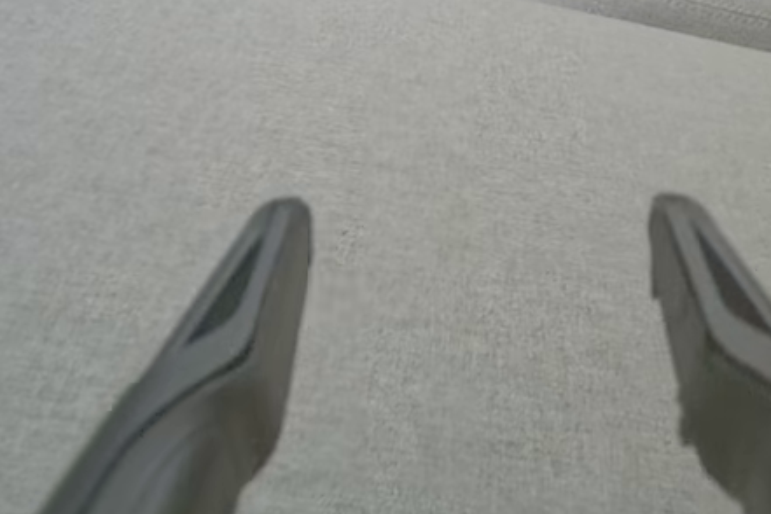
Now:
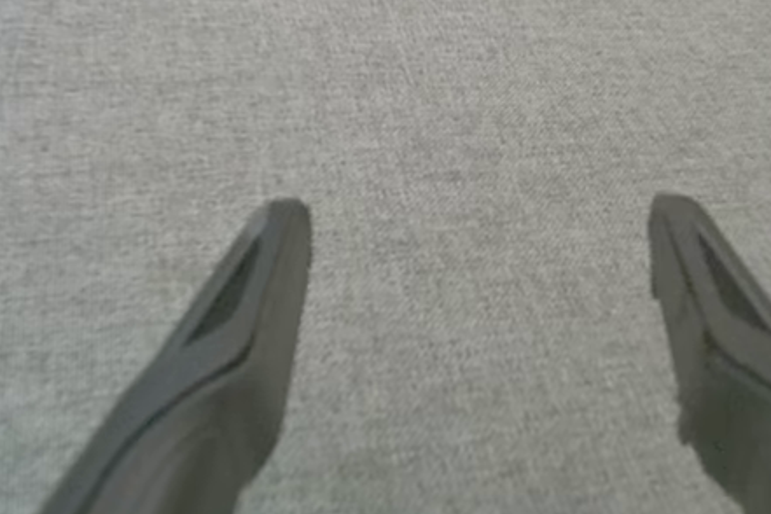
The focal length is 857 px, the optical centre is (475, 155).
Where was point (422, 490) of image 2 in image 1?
hidden
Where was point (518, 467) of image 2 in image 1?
out of view
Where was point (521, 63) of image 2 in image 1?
out of view
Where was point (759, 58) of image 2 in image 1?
out of view
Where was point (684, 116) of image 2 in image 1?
out of view
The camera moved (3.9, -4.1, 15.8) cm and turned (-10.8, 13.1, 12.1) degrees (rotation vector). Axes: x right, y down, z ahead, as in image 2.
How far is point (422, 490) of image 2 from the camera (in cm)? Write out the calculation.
Match in image 1: hidden, so can't triangulate
Estimated depth ≈ 11.3 cm
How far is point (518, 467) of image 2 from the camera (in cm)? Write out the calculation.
Match in image 1: out of view, so can't triangulate
Estimated depth ≈ 11.9 cm
